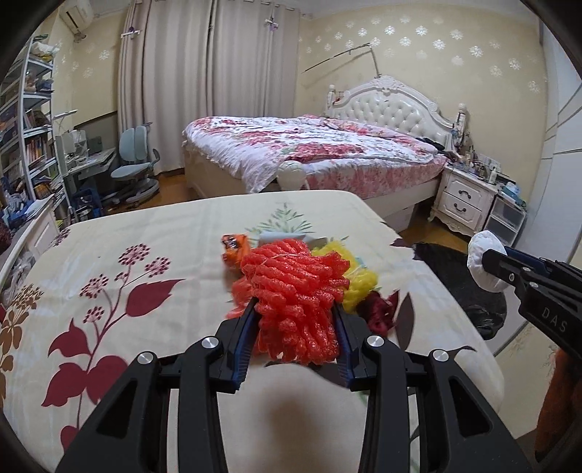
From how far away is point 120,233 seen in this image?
0.33m

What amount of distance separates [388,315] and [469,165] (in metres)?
2.12

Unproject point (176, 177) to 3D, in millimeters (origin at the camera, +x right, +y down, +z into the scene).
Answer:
(-1458, -850, 2463)

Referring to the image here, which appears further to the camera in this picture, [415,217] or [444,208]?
[415,217]

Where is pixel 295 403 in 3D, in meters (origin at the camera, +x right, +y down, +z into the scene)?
(0.003, 0.128, 0.147)

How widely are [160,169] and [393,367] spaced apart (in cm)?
306.3

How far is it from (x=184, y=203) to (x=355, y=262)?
1.220ft

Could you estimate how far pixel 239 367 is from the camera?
0.227ft

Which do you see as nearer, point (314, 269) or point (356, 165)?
point (314, 269)

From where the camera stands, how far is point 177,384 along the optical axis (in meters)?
0.06

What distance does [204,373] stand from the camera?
0.196 ft

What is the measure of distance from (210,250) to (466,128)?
7.962 ft

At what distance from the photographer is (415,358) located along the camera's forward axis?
0.07 meters

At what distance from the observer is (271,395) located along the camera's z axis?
15.2cm

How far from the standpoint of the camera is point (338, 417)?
5.40 inches

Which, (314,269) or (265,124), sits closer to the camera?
(314,269)

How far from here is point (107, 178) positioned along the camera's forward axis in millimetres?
1857

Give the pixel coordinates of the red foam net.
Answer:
(295,302)
